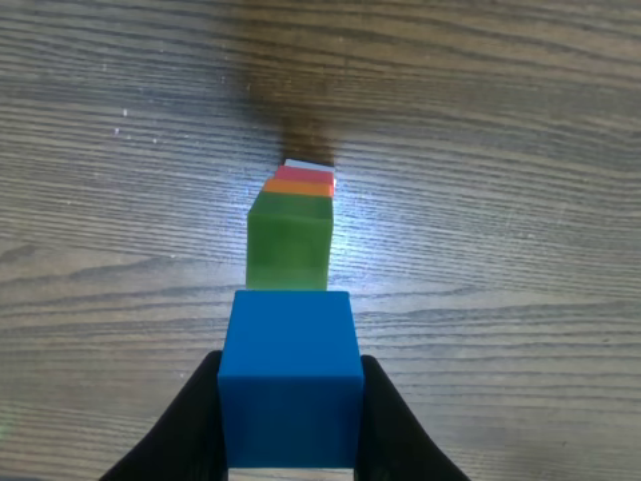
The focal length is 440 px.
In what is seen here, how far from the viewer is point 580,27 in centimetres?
20.9

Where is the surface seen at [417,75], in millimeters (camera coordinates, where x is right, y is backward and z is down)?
(46, -215, -80)

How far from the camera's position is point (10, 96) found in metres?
0.217

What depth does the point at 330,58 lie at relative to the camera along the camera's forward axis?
0.696 feet

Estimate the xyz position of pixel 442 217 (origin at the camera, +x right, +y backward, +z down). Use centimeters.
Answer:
(6.5, -24.0, -1.2)

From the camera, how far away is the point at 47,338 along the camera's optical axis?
0.268m

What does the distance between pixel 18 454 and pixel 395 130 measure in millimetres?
346

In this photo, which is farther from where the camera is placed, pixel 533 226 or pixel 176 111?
pixel 533 226

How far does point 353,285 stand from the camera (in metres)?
0.254

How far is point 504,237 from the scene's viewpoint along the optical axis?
0.244m

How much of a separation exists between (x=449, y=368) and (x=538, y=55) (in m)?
0.178

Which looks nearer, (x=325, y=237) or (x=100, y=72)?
(x=325, y=237)

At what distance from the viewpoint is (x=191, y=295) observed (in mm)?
256

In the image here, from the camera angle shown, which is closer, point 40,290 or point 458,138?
point 458,138

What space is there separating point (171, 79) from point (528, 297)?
227mm

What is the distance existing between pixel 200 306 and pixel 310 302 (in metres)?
0.182

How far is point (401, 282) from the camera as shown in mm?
253
